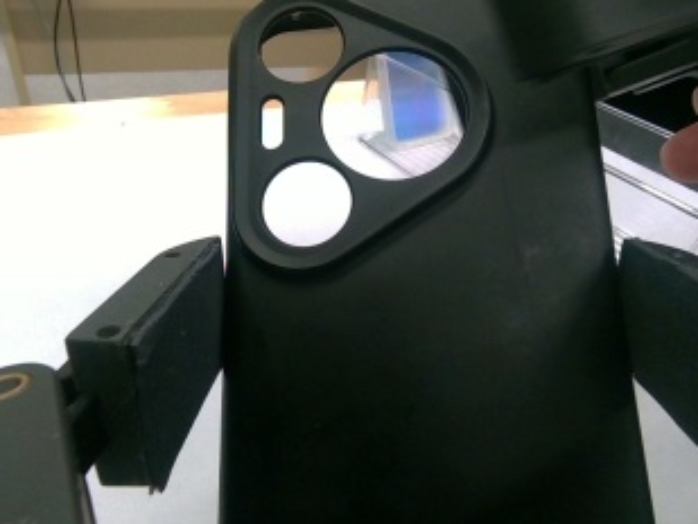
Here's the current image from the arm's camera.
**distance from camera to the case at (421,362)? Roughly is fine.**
9 cm

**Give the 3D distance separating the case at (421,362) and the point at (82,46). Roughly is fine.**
151 cm

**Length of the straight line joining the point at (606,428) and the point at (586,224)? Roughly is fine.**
4 cm

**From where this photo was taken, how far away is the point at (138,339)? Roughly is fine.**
7 cm

